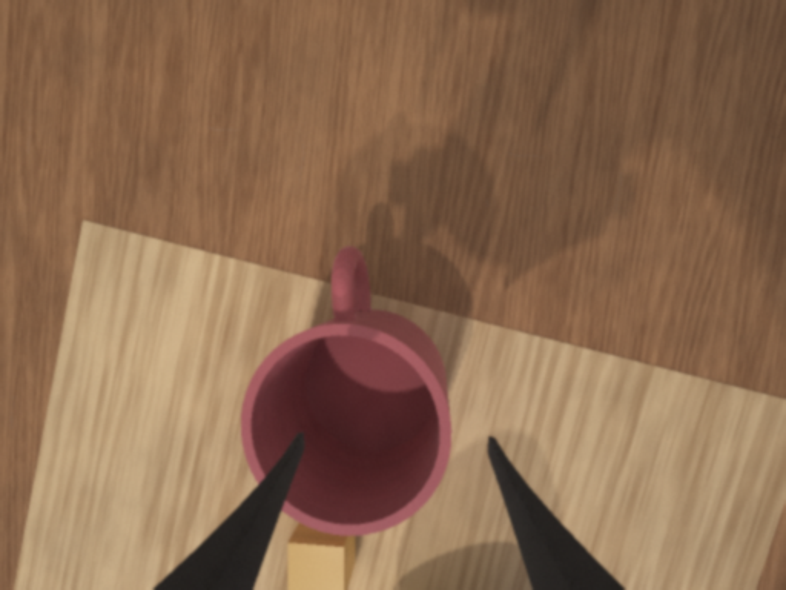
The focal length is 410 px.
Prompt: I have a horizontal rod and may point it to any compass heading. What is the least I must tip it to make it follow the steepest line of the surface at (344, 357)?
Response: 0°.

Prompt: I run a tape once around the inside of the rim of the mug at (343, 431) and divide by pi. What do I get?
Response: 0.08 m.

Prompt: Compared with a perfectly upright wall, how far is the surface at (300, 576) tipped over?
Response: 90°.

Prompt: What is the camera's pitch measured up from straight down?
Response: 7°.

